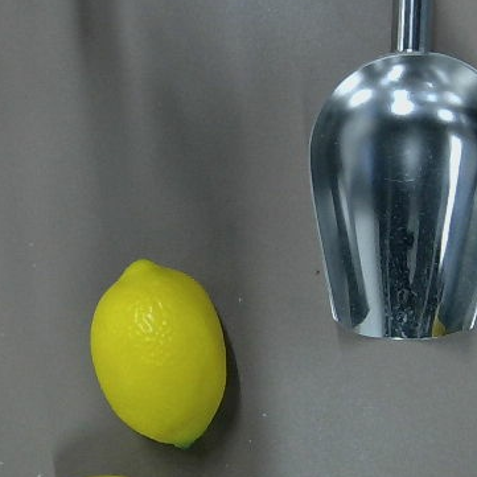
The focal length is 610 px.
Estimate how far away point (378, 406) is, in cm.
33.2
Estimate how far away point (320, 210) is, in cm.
31.1
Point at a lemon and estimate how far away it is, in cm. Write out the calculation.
Pixel: (157, 336)
Edge pixels: (132, 429), (186, 276)
Apparent span = √((186 - 132)² + (429 - 276)²) = 162 px
Actual span ≈ 7.7 cm
Distance = focal length · actual span / apparent span = 610 · 7.7 / 162 = 29.0 cm
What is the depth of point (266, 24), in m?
0.345
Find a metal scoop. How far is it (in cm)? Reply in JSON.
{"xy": [412, 136], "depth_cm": 29.1}
